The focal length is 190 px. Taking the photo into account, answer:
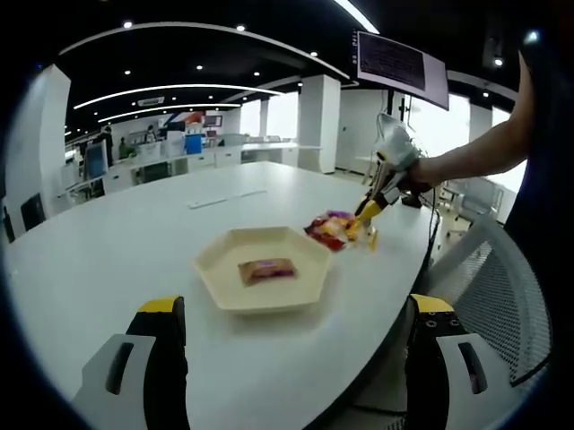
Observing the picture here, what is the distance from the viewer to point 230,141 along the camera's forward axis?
3.56 m

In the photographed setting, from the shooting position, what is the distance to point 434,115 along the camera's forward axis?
9.734 feet

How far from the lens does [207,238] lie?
0.38m

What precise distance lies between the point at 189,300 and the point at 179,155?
8.017ft

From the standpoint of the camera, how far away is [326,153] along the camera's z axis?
442.4cm

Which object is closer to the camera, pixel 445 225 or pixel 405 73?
pixel 405 73

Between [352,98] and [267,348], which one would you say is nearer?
[267,348]

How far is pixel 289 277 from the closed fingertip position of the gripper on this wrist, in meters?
0.17

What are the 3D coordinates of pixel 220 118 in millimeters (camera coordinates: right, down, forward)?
(-2145, -2859, 4652)

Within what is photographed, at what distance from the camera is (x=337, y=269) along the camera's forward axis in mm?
319

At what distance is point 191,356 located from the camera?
14.9 cm

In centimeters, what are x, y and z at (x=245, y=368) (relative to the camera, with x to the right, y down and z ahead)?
(-5.3, 16.2, 15.0)

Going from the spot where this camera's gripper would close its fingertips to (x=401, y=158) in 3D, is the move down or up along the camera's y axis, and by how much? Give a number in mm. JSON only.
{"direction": "up", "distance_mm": 163}

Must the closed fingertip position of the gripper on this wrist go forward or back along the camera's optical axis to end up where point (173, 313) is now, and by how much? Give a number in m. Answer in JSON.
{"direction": "back", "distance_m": 0.048}

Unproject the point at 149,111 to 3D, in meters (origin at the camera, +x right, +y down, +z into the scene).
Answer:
(-5.238, -3.829, 4.508)

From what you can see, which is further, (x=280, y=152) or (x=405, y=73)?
(x=280, y=152)

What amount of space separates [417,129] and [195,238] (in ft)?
15.70

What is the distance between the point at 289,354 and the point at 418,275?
28.4 cm

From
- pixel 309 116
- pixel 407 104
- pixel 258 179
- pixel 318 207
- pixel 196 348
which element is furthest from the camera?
pixel 309 116

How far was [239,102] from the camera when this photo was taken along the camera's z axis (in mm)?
5430

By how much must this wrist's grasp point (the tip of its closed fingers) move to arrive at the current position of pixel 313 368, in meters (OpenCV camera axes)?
(0.023, 0.113, 0.032)

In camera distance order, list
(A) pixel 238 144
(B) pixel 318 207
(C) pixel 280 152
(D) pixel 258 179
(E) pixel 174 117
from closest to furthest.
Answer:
(B) pixel 318 207
(D) pixel 258 179
(C) pixel 280 152
(A) pixel 238 144
(E) pixel 174 117

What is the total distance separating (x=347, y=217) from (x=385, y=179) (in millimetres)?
164

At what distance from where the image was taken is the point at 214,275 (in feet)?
0.90

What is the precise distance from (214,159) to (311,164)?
8.801ft

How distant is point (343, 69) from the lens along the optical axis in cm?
335.2

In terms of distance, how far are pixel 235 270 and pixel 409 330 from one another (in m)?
0.27
